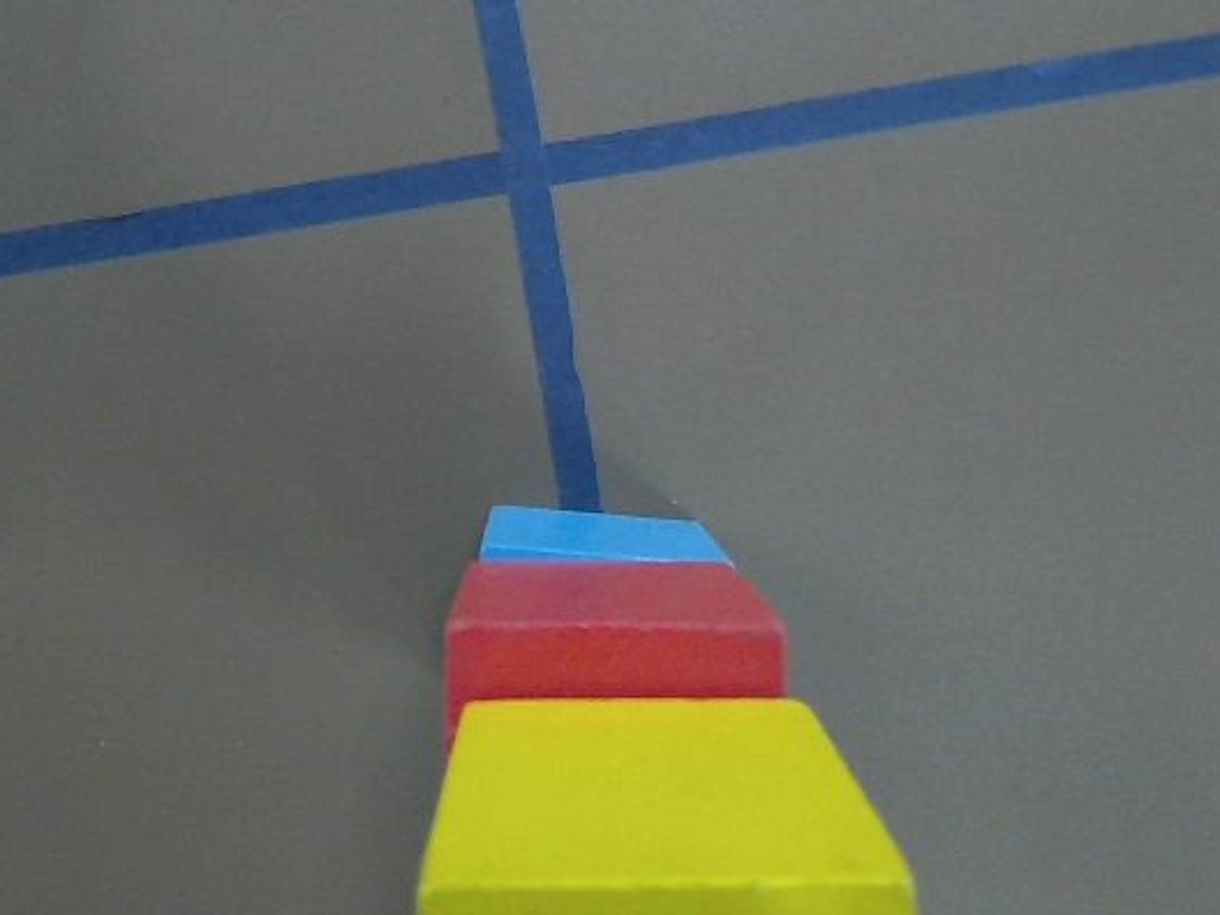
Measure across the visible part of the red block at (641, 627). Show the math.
Actual size ~ 5.2 cm
Opposite edges: (446, 656), (771, 608)
Size in the image = sqrt((771 - 446)**2 + (656 - 608)**2) = 329 px
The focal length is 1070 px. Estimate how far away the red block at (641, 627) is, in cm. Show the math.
Distance = focal length * actual size / size in the image = 1070 * 5.2 / 329 = 16.9 cm
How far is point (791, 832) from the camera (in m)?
0.117
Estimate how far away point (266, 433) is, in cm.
25.5
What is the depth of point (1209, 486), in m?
0.262
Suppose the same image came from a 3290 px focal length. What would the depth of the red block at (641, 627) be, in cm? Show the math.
Distance = focal length * actual size / size in the image = 3290 * 5.2 / 329 = 52.0 cm
